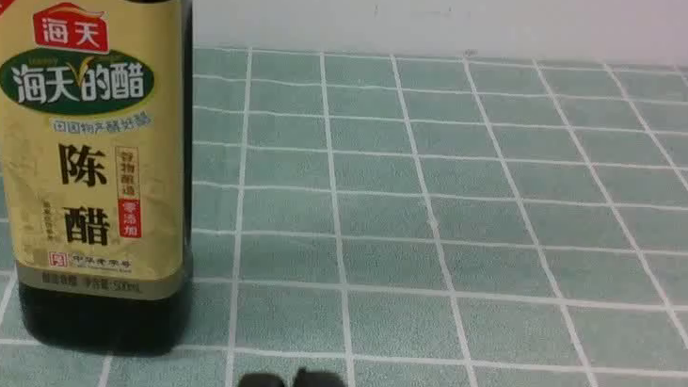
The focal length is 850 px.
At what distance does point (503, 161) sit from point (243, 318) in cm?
20.4

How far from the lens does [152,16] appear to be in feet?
0.852

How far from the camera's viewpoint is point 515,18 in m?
0.609

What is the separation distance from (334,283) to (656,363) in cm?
14.6

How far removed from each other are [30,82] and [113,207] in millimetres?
55

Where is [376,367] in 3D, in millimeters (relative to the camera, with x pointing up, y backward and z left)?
(-75, -368, -14)

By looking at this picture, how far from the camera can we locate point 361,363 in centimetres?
36.9

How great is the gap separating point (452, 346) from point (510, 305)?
1.72 inches

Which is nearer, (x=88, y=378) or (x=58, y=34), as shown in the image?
(x=58, y=34)

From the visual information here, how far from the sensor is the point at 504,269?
434mm

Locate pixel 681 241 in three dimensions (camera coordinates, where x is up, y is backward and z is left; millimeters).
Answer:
(-26, -469, -176)

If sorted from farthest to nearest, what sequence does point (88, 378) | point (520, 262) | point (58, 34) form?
1. point (520, 262)
2. point (88, 378)
3. point (58, 34)

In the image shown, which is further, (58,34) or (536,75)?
(536,75)

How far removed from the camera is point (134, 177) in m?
0.294

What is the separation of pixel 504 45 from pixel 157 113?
15.34 inches

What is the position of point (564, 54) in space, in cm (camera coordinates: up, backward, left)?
(9.9, -62.8, -15.5)

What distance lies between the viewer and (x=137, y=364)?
1.163 feet

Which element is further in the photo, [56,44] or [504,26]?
[504,26]

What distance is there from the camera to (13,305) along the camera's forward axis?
1.228 feet

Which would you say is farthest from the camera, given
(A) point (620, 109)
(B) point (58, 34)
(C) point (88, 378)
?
(A) point (620, 109)

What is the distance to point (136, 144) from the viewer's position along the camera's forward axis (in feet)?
0.937

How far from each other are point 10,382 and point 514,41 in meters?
0.421

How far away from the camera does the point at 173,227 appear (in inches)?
12.38
